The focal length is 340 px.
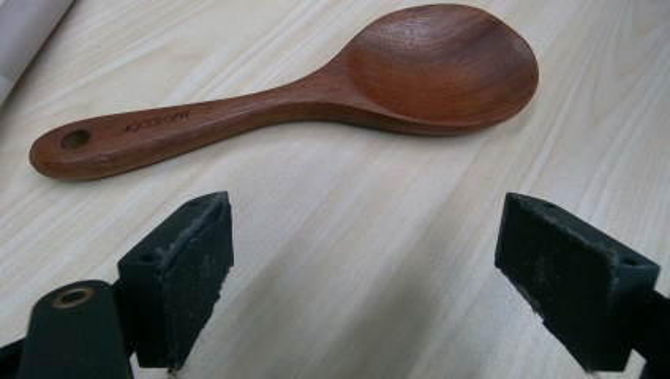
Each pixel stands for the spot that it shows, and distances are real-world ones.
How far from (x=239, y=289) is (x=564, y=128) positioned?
0.16 metres

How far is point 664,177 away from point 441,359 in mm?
135

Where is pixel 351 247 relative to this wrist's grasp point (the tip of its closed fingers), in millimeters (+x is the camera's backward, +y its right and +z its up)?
(-15, -4, -15)

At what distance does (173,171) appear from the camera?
13.6 cm

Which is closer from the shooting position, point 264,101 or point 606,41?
point 264,101

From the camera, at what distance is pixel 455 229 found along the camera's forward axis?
0.437 ft

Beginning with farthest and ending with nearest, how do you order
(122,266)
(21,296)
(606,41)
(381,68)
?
(606,41), (381,68), (21,296), (122,266)

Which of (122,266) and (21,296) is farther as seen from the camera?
(21,296)

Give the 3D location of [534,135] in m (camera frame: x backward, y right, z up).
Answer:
(-0.158, 0.094, 0.025)

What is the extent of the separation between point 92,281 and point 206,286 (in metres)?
0.02

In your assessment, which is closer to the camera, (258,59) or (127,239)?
(127,239)

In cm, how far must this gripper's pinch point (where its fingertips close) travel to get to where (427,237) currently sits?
3.4

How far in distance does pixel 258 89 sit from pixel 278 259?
8.2cm

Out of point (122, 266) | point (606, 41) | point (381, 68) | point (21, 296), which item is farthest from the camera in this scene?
point (606, 41)

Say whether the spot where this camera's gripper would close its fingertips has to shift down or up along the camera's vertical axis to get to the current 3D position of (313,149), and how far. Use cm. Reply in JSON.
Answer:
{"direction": "up", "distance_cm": 2.3}

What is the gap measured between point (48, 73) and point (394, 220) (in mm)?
168

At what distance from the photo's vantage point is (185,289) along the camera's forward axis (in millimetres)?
69

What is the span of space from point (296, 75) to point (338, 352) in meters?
0.12

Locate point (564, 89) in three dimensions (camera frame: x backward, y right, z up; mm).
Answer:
(-173, 118, 51)

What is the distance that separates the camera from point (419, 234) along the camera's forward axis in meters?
0.13

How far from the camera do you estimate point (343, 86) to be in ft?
0.47

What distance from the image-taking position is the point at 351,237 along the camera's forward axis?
12.9 cm

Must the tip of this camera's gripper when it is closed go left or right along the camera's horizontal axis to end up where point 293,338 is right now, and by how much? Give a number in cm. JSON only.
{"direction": "left", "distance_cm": 2.4}

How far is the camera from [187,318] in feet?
0.23

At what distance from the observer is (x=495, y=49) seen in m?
0.16

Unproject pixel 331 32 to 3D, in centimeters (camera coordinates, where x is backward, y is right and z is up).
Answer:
(-18.0, -0.1, 8.3)

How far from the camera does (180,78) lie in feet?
0.52
